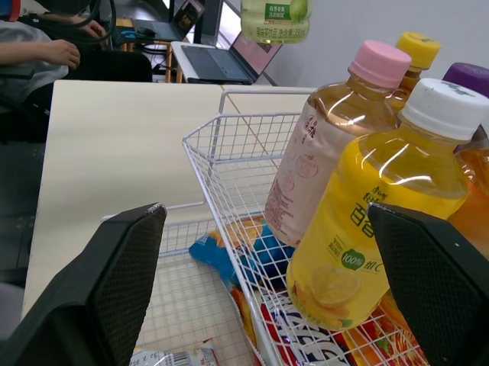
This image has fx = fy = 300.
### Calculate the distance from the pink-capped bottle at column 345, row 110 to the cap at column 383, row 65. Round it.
0.03 m

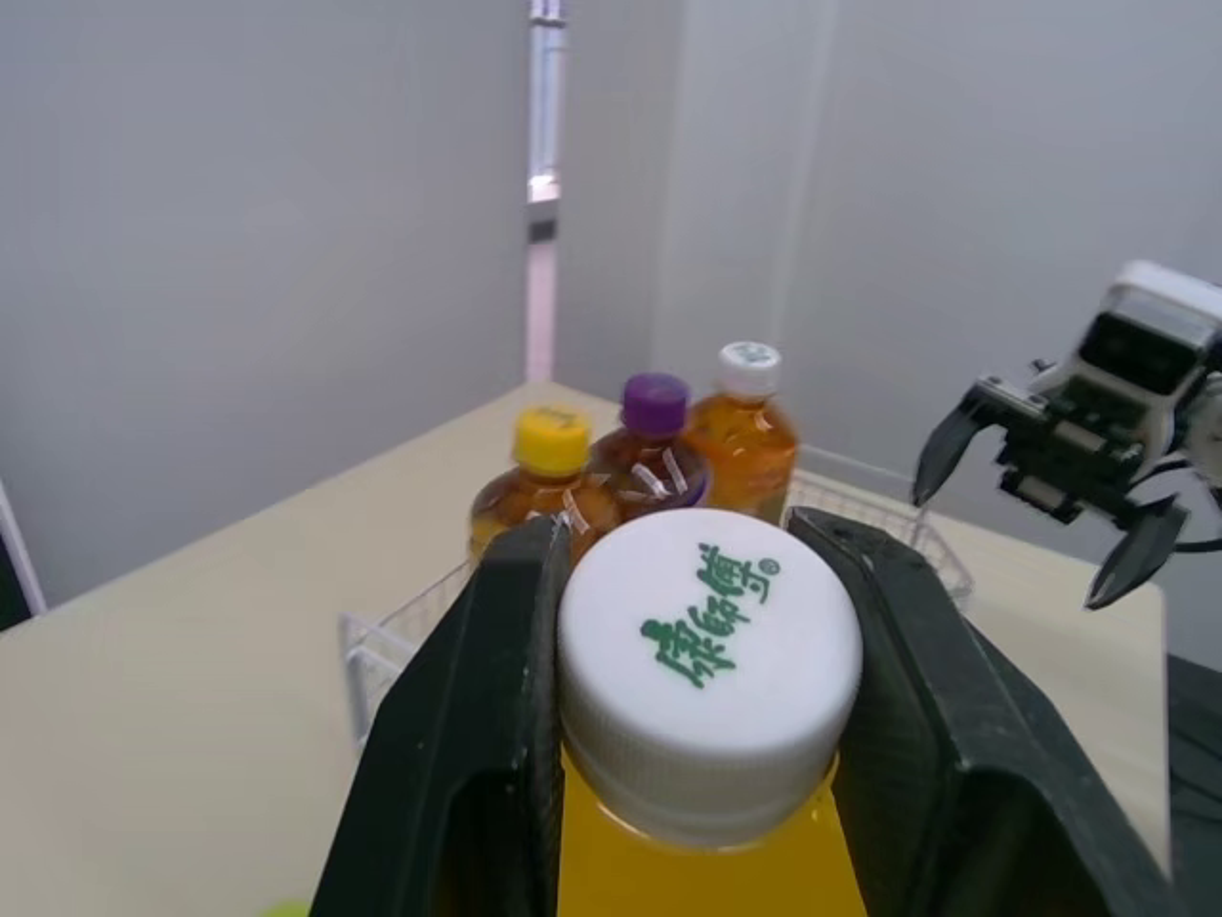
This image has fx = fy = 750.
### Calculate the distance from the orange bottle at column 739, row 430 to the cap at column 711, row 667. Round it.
0.31 m

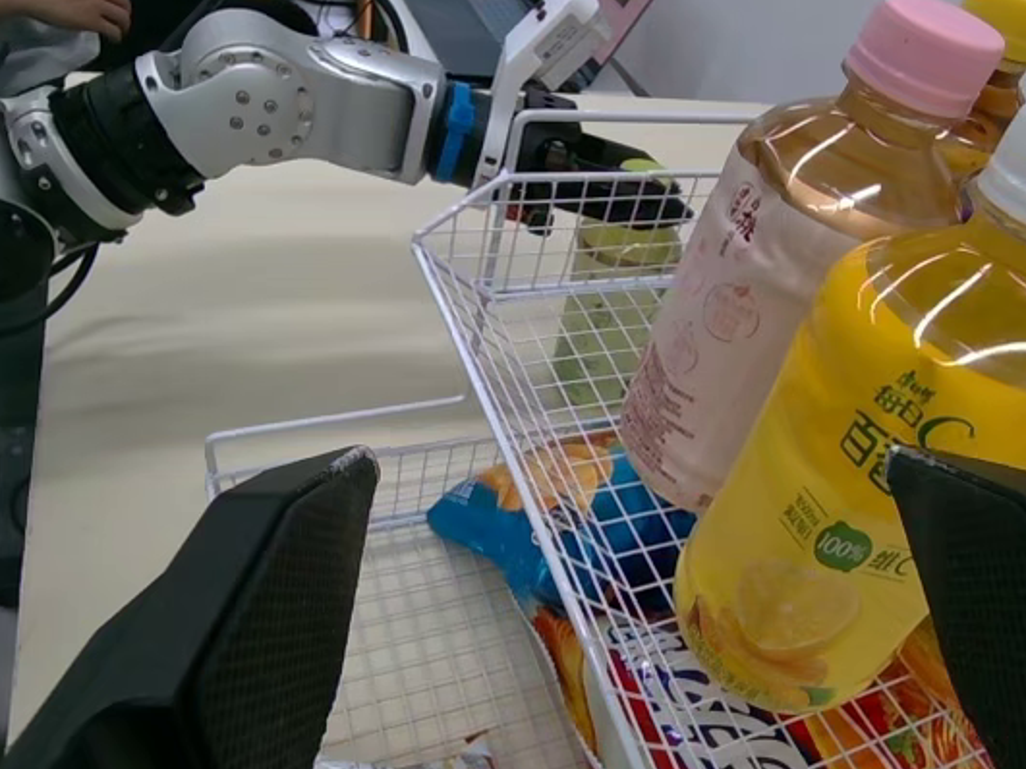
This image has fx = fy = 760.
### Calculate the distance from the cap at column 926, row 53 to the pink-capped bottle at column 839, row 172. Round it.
0.03 m

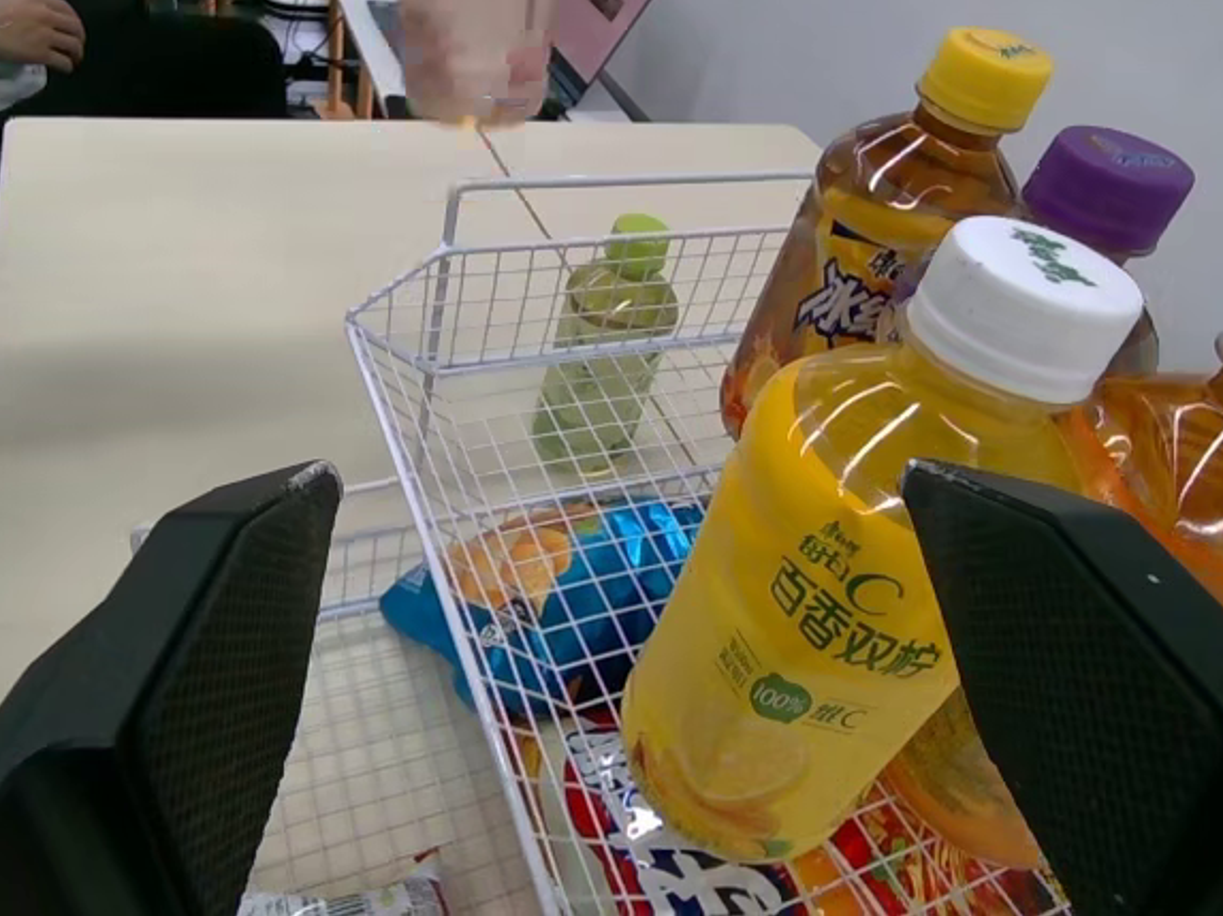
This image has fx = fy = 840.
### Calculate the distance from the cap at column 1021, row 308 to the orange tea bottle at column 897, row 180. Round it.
0.14 m

